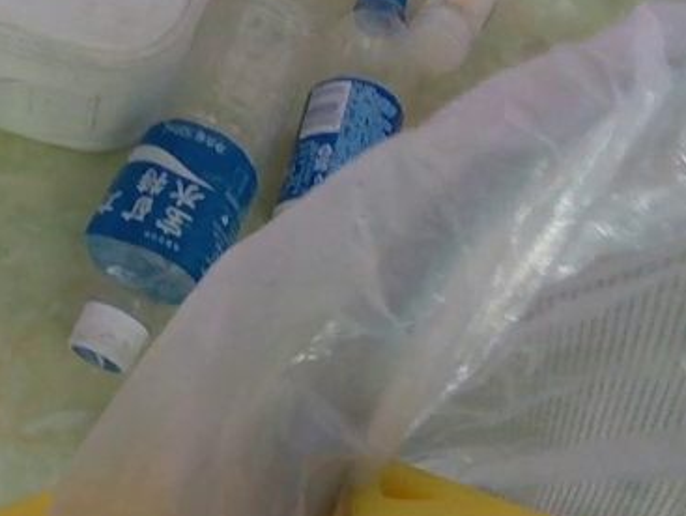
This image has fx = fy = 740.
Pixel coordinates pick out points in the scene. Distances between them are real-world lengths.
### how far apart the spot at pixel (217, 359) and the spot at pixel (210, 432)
Around 0.9 centimetres

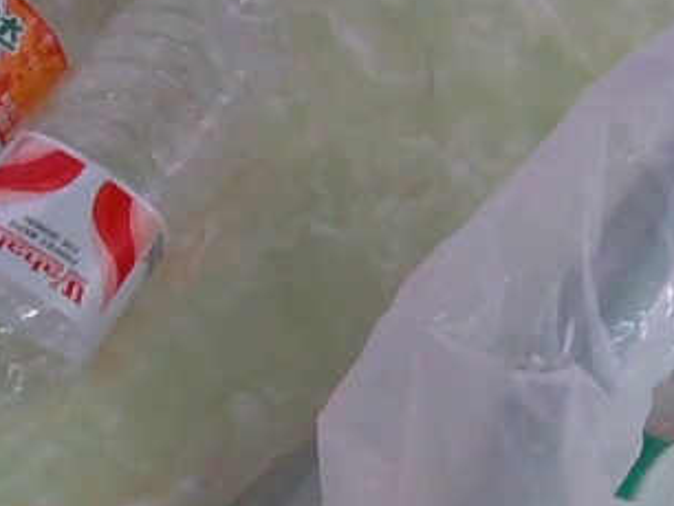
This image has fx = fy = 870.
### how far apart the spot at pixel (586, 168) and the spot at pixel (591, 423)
Around 2.9 centimetres

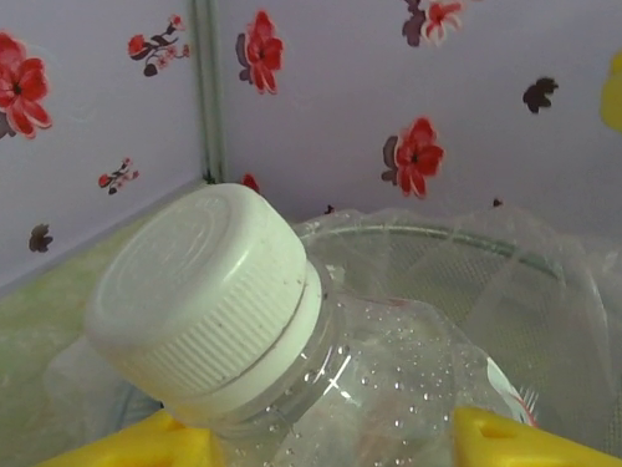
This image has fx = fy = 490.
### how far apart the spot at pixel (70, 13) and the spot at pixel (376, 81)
Around 38.0 centimetres

